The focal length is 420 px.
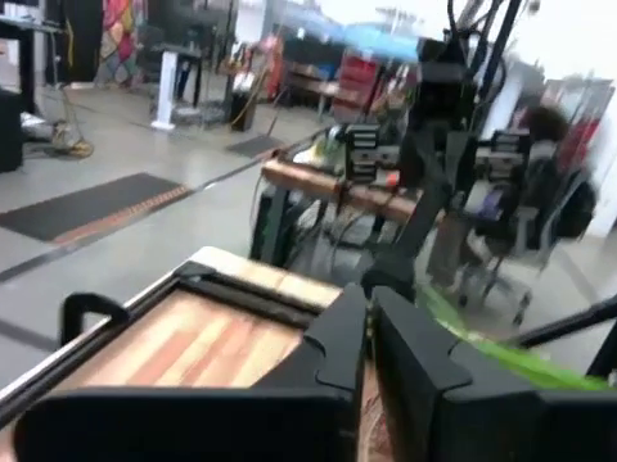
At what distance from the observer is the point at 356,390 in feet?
0.202

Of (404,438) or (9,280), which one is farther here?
(9,280)

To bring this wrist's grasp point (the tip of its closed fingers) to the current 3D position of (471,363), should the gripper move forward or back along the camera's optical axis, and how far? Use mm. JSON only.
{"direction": "back", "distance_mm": 45}

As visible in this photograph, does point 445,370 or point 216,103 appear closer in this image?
point 445,370

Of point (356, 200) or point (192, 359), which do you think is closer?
point (192, 359)

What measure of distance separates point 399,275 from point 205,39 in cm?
575.4

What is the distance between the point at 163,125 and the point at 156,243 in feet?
10.943

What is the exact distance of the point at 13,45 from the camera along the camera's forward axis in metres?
3.763

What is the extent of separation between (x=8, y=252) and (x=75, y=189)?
1042 millimetres

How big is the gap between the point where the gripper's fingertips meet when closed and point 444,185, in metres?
0.353

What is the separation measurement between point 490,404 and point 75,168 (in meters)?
4.129

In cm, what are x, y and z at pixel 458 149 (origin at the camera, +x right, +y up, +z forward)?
(15.7, 8.6, 42.7)

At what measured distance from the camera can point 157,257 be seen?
8.495 feet

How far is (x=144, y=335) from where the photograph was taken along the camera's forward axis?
64.4 cm

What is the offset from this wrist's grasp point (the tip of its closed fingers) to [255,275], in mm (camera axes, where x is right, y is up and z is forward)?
(-125, -71, 751)

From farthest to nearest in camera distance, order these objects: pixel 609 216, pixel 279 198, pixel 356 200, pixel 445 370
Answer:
pixel 609 216
pixel 279 198
pixel 356 200
pixel 445 370

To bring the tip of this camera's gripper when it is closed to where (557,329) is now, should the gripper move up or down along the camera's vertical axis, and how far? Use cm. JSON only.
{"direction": "down", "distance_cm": 13.1}

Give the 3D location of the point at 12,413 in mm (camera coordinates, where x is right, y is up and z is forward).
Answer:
(-326, -202, 476)

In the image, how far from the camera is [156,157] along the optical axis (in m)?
4.356

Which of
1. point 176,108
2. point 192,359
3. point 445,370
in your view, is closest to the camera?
point 445,370

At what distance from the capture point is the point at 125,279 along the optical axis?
7.558 ft

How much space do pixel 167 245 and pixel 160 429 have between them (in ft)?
9.385

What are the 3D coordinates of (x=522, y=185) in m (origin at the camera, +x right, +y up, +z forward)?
(0.207, 0.044, 0.388)

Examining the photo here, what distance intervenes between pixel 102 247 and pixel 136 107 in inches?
163.04

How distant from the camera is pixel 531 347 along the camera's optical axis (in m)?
0.636

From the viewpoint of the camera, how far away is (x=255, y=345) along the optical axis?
67.8cm

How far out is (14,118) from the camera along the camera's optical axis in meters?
3.196
